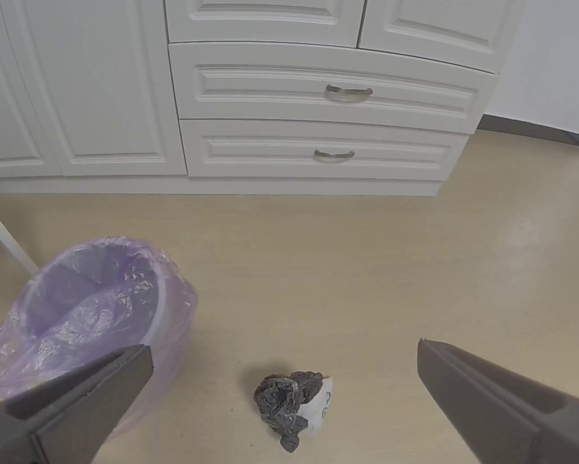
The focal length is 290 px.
**Question:** Estimate the camera's range to the point at [238, 114]. (in metres) Tell me briefly.
**Answer:** The z-distance from the camera to the point at [238, 114] is 0.640 meters.

**Question:** Estimate the camera's range to the point at [531, 160]. (in metres) Tell me briefly.
**Answer:** The z-distance from the camera to the point at [531, 160] is 1.214 meters.

**Question:** Estimate the camera's range to the point at [538, 109]. (in metres) Tell me briefly.
**Answer:** The z-distance from the camera to the point at [538, 109] is 1.254 meters.

**Question:** Estimate the camera's range to the point at [310, 28]. (in metres) Tell me briefly.
**Answer:** The z-distance from the camera to the point at [310, 28] is 0.501 meters.

